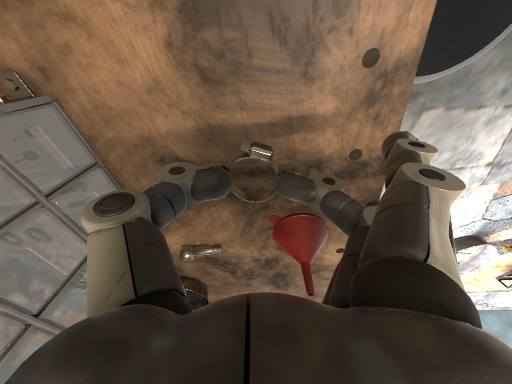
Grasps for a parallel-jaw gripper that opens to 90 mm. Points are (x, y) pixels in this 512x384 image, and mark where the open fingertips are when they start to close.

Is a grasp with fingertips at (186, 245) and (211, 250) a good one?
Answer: No

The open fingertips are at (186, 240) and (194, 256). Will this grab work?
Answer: Yes

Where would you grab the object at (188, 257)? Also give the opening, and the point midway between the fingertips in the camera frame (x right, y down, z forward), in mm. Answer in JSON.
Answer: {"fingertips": [[196, 238], [207, 256]], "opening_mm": 66, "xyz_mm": [-124, 129, 429]}

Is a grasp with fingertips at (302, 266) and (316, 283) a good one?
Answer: Yes

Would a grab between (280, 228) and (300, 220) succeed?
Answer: No

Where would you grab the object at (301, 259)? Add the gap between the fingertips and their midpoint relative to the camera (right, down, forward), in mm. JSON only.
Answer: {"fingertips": [[293, 275], [320, 270]], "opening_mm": 46, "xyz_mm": [84, 134, 311]}

